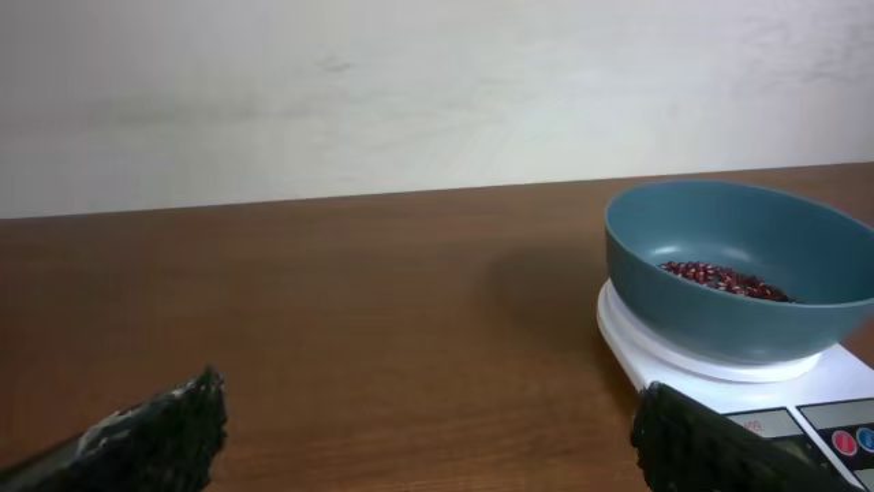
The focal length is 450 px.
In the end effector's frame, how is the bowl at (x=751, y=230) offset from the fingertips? Right: 25.1 cm, down: 7.1 cm, forward: 25.1 cm.
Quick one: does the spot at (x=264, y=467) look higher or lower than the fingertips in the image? Lower.
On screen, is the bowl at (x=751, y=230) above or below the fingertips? Above.
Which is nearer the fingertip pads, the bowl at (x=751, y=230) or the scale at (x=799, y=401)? The scale.
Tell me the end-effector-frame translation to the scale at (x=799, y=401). Right: 22.4 cm, down: 13.2 cm, forward: 13.1 cm.
